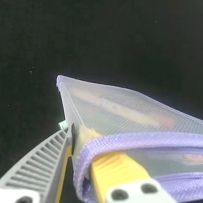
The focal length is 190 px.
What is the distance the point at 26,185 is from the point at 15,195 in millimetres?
11

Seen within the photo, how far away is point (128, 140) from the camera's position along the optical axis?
0.108 m

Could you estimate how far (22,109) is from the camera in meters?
0.292

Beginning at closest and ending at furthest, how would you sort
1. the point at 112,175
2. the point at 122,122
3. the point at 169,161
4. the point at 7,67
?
1. the point at 112,175
2. the point at 169,161
3. the point at 122,122
4. the point at 7,67

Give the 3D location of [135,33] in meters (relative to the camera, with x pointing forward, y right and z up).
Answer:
(0.356, 0.064, 0.125)

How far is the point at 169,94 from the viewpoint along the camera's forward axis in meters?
0.356

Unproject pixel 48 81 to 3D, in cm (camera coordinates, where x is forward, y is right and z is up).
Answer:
(30.7, -8.6, 3.2)

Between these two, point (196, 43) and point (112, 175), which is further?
point (196, 43)

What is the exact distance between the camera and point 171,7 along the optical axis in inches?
15.04

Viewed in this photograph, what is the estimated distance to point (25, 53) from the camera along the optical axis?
0.303 meters

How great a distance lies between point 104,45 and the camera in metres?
0.338

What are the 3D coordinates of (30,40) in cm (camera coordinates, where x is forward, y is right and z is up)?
(30.8, -11.5, 9.8)

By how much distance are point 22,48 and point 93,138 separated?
0.835 feet

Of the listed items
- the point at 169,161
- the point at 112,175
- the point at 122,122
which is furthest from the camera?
the point at 122,122

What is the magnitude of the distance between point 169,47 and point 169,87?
7.8 centimetres

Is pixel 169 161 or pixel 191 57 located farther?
pixel 191 57

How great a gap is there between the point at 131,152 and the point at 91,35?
269mm

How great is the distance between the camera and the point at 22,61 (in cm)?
30.1

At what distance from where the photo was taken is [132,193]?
2.86 inches

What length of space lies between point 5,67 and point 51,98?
0.086 m

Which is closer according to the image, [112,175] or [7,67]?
[112,175]

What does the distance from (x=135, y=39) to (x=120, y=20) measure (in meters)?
0.045

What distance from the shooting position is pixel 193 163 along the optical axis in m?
0.139
